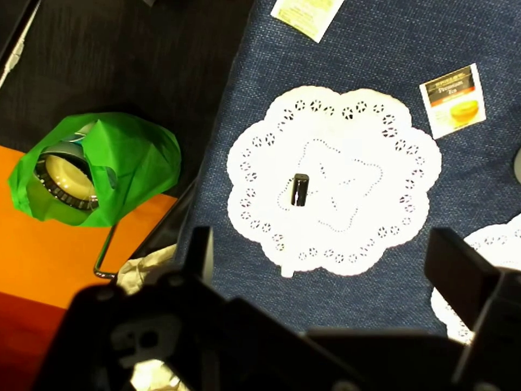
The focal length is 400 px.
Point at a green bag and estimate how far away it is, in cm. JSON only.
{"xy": [130, 147], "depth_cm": 97.3}
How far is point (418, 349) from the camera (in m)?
0.09
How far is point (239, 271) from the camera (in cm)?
52.8
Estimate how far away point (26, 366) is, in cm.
165.5
